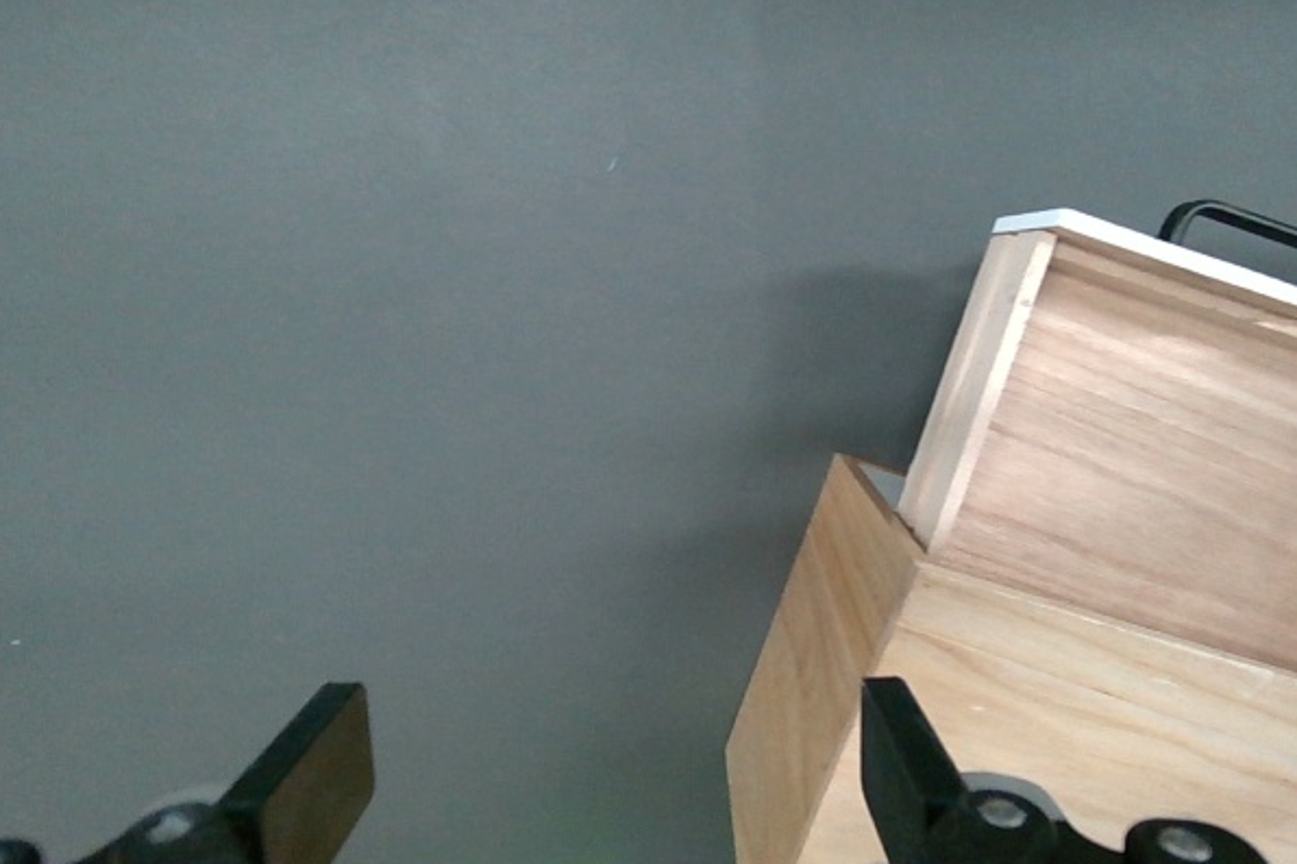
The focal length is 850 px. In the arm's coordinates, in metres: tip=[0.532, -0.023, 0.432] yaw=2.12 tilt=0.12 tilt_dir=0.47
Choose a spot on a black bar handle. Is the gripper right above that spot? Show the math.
Black bar handle: at (1224, 212)
Going straight down, the gripper lands at: (663, 377)
Offset right in the image ~ 0.297 m
Offset up in the image ~ 0.104 m
Image right, in the arm's axes = (cos(yaw), sin(yaw)) = (cos(2.12), sin(2.12)) = (-0.522, 0.853)
Image up, in the arm's axes = (-sin(yaw), cos(yaw)) = (-0.853, -0.522)
Move = offset right * image right + offset up * image up = 0.297 * (-0.522, 0.853) + 0.104 * (-0.853, -0.522) = (-0.244, 0.199) m
Target = tip + move = (0.532, -0.023) + (-0.244, 0.199) = (0.288, 0.176) m
Distance to move = sqrt((-0.244)**2 + 0.199**2) = 0.315 m
Lined up (within 0.02 m)? 0.315 >= 0.02, so no
